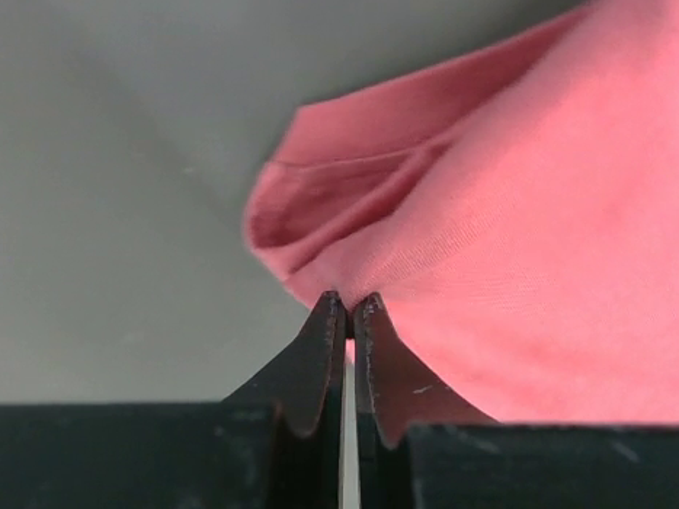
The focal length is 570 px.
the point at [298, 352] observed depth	10.2 centimeters
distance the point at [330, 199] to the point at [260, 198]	2.2 centimeters
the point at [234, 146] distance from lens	17.7 centimeters
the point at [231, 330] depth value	19.7 centimeters
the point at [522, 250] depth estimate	17.5 centimeters
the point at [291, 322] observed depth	19.6 centimeters
